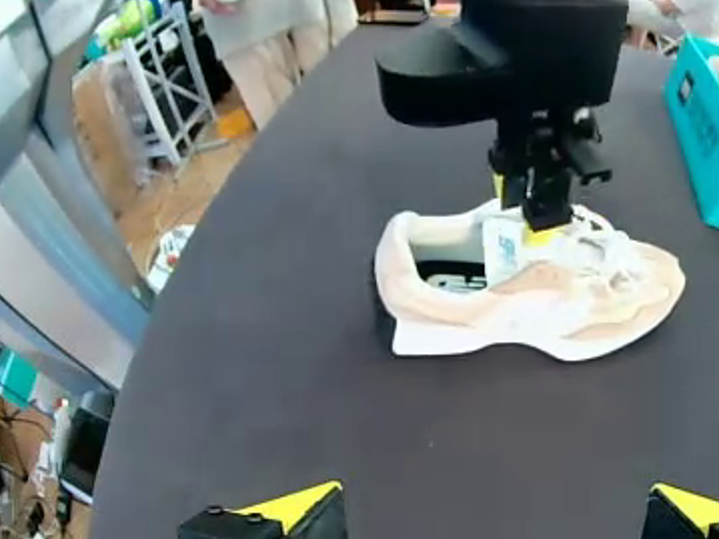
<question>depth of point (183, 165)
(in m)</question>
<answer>Close to 2.034 m.</answer>
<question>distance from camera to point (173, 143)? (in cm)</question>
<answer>Roughly 198.3 cm.</answer>
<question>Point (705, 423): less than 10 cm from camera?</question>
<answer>no</answer>
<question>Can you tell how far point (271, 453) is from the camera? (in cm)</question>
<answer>Roughly 34.2 cm from the viewpoint.</answer>
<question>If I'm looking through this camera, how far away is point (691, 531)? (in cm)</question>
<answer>Roughly 5.4 cm from the viewpoint.</answer>
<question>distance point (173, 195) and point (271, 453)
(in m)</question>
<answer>About 1.856 m, straight-line.</answer>
